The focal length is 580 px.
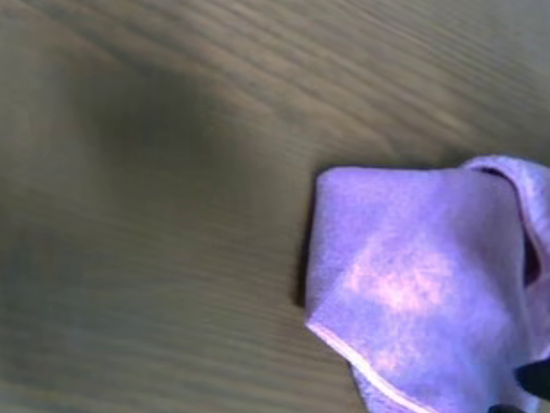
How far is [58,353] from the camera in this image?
239mm

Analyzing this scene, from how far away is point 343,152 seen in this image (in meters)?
0.344

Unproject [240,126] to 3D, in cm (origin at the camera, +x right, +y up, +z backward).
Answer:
(-2.0, 4.3, -31.2)

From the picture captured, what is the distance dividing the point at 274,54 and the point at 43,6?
0.127 metres

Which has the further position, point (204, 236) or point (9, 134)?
point (204, 236)

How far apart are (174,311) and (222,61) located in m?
0.137

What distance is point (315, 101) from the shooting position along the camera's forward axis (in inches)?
13.44

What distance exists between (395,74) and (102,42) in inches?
7.37

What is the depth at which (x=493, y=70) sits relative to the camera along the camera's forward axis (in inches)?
16.87

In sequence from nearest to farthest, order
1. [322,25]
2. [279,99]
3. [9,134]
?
[9,134]
[279,99]
[322,25]

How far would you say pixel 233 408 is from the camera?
0.274 meters

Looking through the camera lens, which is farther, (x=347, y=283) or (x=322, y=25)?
(x=322, y=25)

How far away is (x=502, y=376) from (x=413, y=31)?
0.723 feet

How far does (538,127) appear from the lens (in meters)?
0.439

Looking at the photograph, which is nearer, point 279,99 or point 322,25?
point 279,99

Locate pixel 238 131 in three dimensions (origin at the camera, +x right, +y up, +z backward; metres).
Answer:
(-0.020, 0.040, -0.310)

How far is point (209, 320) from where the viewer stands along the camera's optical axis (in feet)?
0.911

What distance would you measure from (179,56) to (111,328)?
0.471 feet

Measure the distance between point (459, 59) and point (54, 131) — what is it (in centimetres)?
28.0

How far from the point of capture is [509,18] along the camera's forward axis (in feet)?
1.479

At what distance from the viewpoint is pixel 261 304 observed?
294mm

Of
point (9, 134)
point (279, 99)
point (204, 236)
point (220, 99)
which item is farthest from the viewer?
point (279, 99)

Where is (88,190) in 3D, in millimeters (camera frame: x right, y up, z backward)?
(-87, 8, -261)
